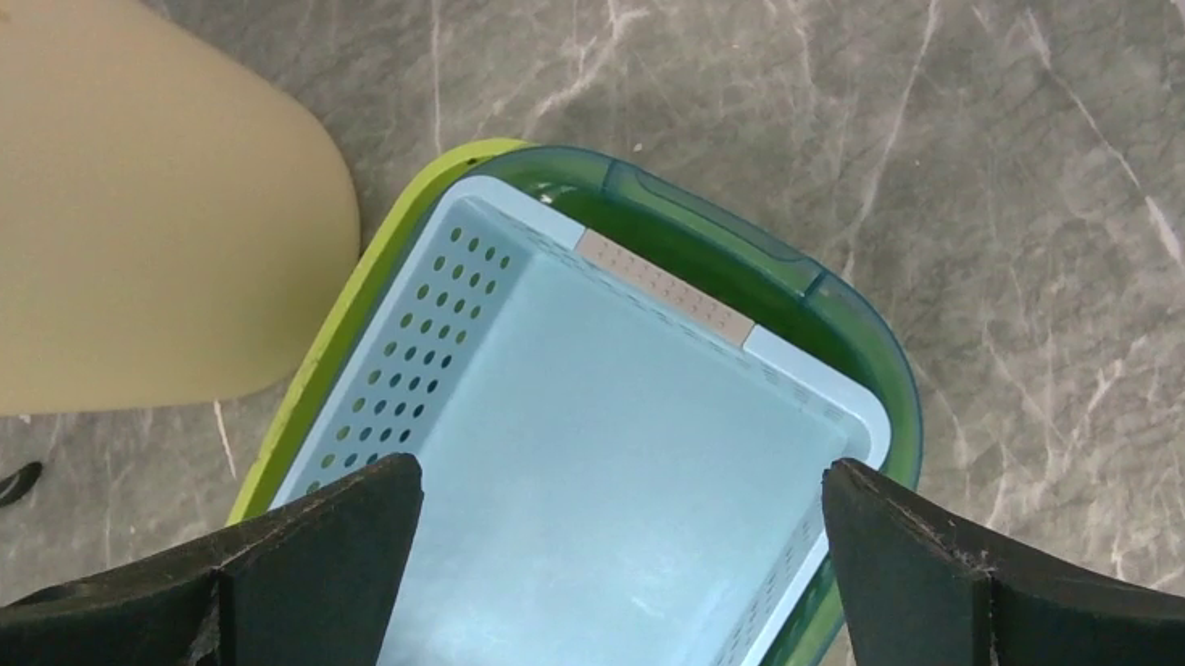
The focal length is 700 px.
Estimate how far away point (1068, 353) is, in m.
0.335
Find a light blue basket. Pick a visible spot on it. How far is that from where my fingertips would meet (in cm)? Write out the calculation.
Where the fingertips would meet: at (620, 472), depth: about 14.9 cm
Light blue basket: at (623, 428), depth: about 36.2 cm
Ahead = object depth - fingertip depth = 36.2 - 14.9 = 21.3 cm
Right of the fingertips: about -0.7 cm
Down from the fingertips: about 0.4 cm
Distance = sqrt(ahead^2 + right^2 + down^2) = sqrt(21.3^2 + (-0.7)^2 + 0.4^2) = 21.3 cm
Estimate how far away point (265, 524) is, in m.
0.101
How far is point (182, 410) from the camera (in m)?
0.487
